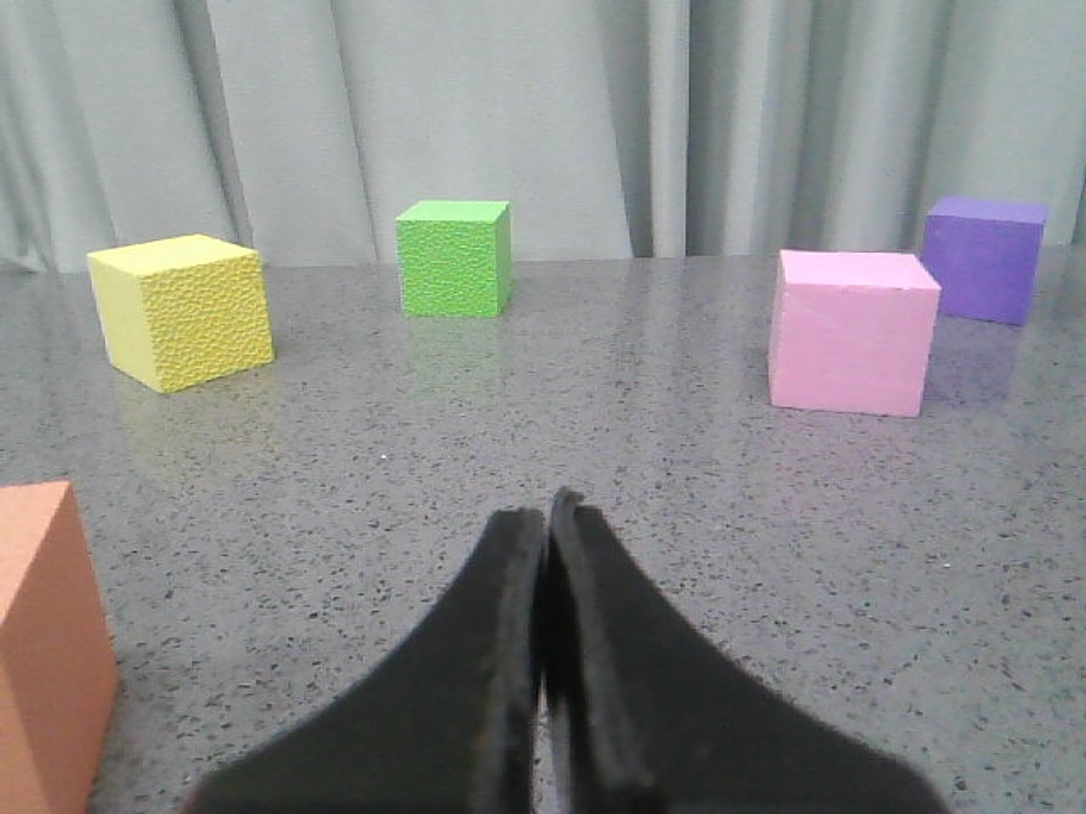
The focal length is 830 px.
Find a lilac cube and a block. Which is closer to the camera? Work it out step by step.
Lilac cube: pixel (981, 245), depth ~ 47.9 cm
Block: pixel (182, 304), depth ~ 39.9 cm
Compare the depths: 39.9 < 47.9
Answer: block
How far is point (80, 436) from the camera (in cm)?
36.4
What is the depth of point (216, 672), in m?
0.226
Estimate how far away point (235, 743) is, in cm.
20.4
